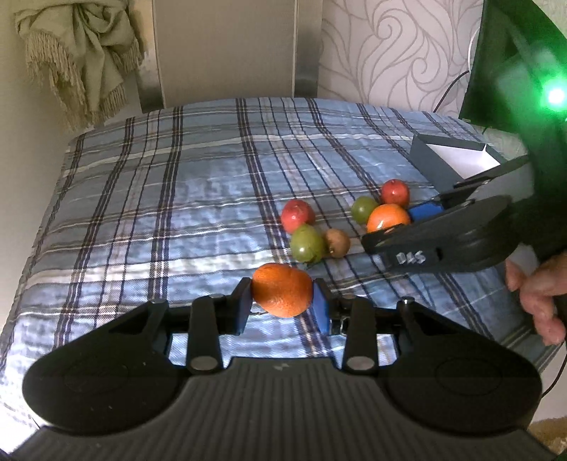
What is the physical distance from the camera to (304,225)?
0.215 metres

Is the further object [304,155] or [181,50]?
[181,50]

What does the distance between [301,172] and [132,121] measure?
0.302 m

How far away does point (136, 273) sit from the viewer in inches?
7.75

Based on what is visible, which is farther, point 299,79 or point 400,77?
point 400,77

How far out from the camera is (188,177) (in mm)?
301

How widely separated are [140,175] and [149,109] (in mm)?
276

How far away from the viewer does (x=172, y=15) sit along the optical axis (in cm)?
36.5

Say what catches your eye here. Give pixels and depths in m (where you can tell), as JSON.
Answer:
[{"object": "fringed cloth", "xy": [82, 53]}, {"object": "plaid cloth", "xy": [177, 199], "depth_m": 0.269}]

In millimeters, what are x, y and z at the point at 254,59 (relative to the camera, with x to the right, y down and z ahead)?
(-57, -336, 469)

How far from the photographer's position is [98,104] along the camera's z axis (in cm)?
35.5

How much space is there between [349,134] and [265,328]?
0.340 meters

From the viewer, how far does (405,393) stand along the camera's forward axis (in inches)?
1.85

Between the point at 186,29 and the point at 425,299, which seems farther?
the point at 186,29

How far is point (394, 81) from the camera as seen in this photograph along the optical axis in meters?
0.592

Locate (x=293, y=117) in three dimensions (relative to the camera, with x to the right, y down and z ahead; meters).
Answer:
(0.017, -0.177, 0.419)

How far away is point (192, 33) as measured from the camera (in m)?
0.405

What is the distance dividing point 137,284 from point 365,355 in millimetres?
189
